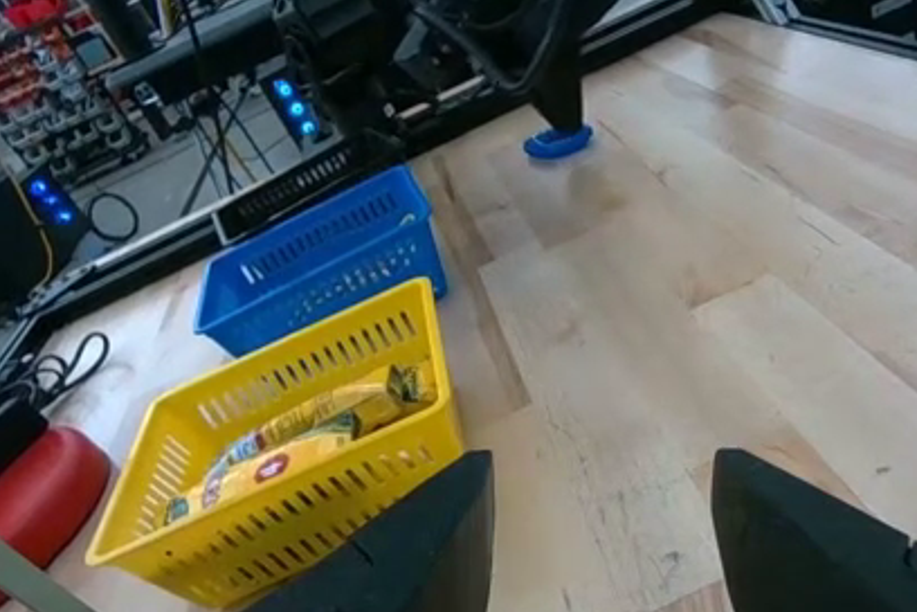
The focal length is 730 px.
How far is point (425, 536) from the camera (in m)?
0.075
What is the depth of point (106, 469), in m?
0.441
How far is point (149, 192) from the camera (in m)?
4.948
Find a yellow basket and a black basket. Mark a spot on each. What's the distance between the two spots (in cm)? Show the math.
Yellow basket: pixel (237, 547), depth ≈ 28.6 cm
Black basket: pixel (351, 160), depth ≈ 65.9 cm
Gap across the image ≈ 25.4 cm
Depth gap = 65.9 - 28.6 = 37.3 cm
Straight-line distance = √(gap across the image² + depth gap²) = √(25.4² + 37.3²) = 45.1 cm
